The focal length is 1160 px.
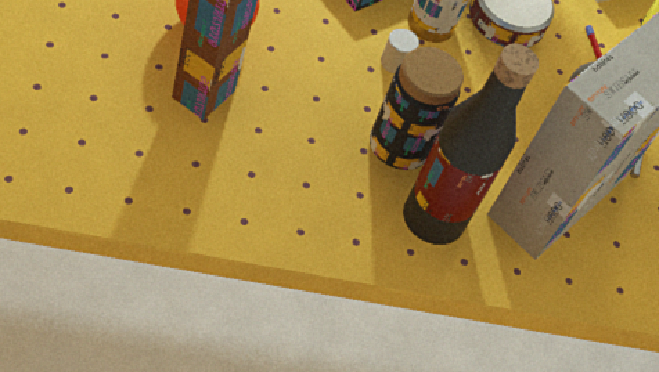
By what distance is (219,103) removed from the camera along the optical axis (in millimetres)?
1071

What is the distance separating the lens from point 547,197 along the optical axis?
0.998 meters

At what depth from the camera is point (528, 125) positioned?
114.4 cm

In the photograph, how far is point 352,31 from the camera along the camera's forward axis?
116.2 cm

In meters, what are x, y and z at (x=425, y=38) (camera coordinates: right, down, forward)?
(0.098, -0.150, 1.173)

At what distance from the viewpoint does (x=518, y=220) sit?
104.4cm

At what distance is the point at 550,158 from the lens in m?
0.970

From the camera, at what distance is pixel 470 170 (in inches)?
37.24

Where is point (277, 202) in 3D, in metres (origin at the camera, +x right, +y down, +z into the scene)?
(-0.046, 0.015, 1.033)

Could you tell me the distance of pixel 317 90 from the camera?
111.1cm

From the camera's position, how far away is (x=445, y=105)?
100.3 centimetres
